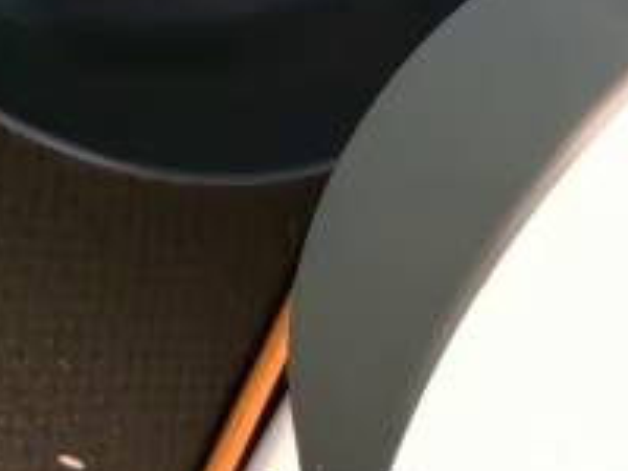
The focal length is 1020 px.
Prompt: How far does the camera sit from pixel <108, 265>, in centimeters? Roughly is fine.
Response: roughly 25 centimeters

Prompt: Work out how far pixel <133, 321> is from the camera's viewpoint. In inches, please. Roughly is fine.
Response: roughly 10 inches

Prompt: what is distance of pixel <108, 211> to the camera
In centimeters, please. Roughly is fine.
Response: roughly 25 centimeters

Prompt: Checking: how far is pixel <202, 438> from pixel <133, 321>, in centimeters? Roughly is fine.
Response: roughly 4 centimeters

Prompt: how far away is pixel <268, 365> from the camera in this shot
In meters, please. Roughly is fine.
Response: roughly 0.27 meters

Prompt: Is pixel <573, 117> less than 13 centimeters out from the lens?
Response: yes

